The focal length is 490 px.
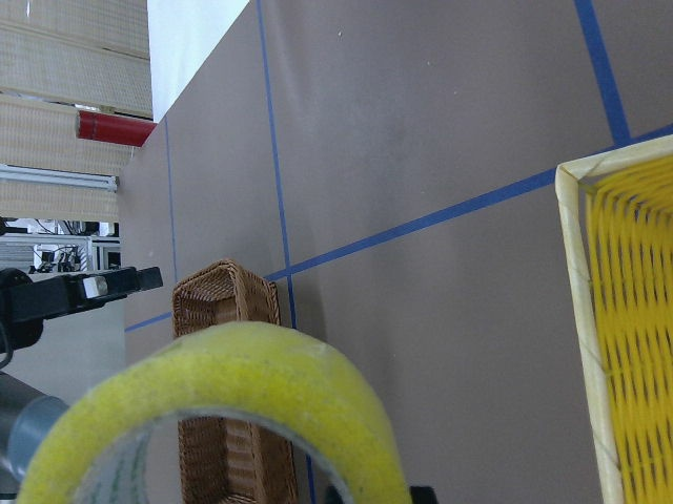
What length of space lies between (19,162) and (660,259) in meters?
1.72

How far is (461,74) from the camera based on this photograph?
40.0cm

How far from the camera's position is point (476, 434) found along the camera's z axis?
0.38 m

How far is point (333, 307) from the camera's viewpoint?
0.53 meters

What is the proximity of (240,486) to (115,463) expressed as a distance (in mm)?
632

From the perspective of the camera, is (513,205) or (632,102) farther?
(513,205)

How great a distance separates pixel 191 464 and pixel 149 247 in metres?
0.53

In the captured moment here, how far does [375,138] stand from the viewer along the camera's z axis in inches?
18.98

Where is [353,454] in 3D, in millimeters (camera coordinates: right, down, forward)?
(4, 43, 102)

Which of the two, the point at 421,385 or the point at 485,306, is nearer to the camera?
the point at 485,306

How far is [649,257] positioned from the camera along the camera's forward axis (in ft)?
0.86

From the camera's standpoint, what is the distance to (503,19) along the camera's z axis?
1.211 ft

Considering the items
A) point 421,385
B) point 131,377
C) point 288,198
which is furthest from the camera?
point 288,198

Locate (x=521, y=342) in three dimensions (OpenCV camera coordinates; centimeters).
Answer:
(13.5, 6.8, 35.5)

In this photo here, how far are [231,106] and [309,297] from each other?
0.35m

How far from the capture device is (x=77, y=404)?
0.11m

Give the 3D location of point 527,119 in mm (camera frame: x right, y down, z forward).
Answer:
(139, -95, 352)

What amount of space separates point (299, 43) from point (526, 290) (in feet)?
1.37

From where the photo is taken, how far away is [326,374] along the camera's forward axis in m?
0.11

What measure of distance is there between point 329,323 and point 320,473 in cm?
17.1

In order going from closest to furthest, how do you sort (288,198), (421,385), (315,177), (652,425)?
1. (652,425)
2. (421,385)
3. (315,177)
4. (288,198)

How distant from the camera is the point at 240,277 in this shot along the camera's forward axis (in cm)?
57.2

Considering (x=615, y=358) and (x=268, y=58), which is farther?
(x=268, y=58)
